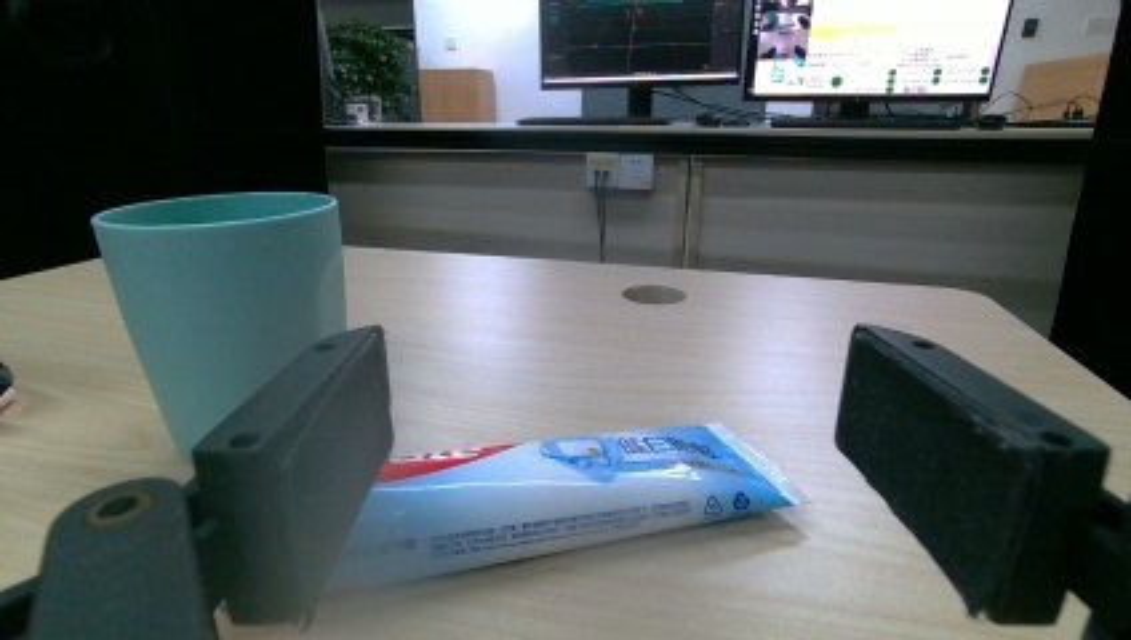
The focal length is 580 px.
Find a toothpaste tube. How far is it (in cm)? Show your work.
Location: (489, 505)
Edge pixels: (548, 442), (567, 547)
Size in the image = sqrt((567 - 548)^2 + (547 - 442)^2) = 107 px
True size: about 3.5 cm
Depth = focal length * true size / size in the image = 580 * 3.5 / 107 = 19.0 cm
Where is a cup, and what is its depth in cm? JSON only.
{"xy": [225, 270], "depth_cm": 20.0}
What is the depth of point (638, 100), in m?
1.790
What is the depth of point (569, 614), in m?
0.166
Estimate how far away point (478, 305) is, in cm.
43.0
